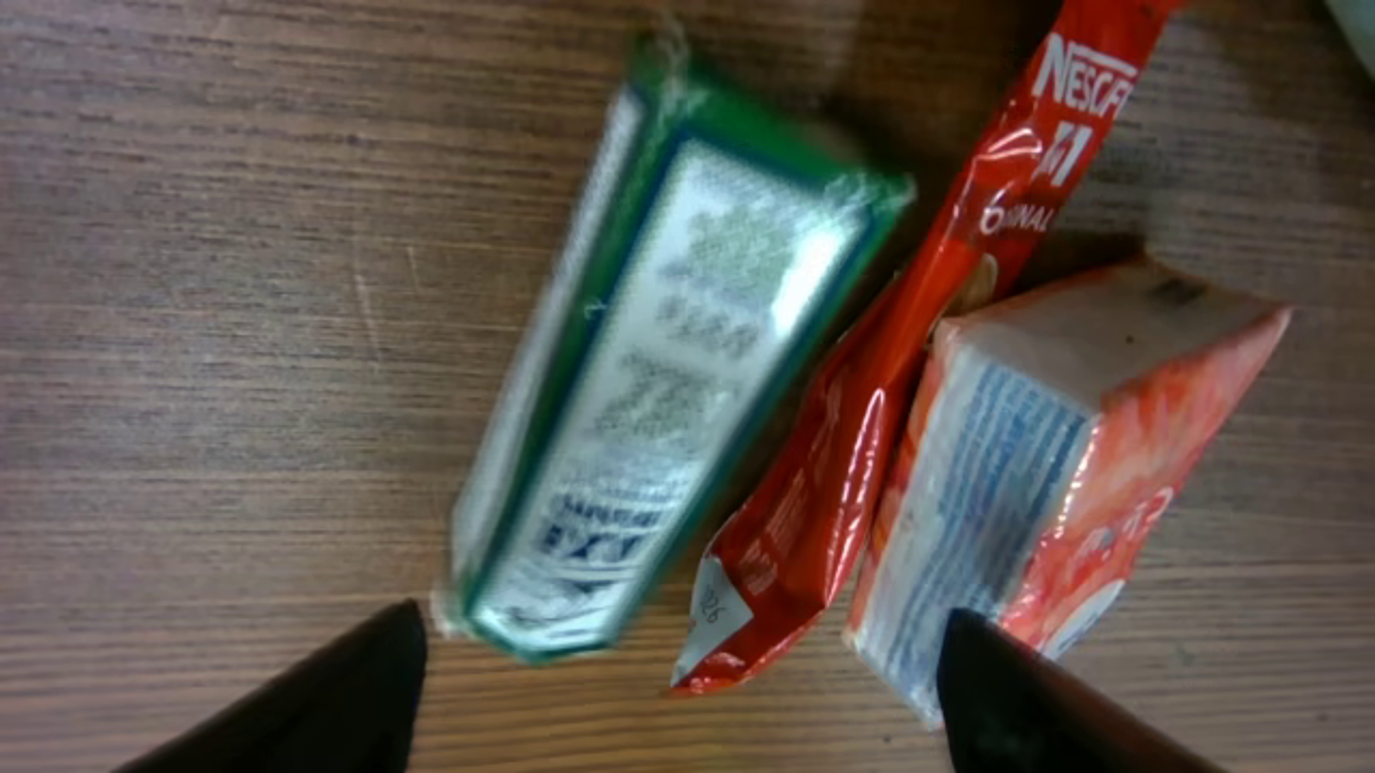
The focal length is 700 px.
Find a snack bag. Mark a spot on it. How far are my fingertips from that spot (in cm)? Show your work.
Where the fingertips would meet: pixel (679, 640), depth ≈ 9.5 cm
Snack bag: pixel (1086, 383), depth ≈ 8.6 cm
Forward = object depth - fingertip depth = 8.6 - 9.5 = -0.9 cm
Right of the fingertips ≈ 5.0 cm
Down from the fingertips ≈ -3.5 cm
Distance = √(forward² + right² + down²) = √((-0.9)² + 5.0² + (-3.5)²) = 6.2 cm
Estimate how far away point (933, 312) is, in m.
0.10
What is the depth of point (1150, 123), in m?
0.11
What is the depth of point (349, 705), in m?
0.07
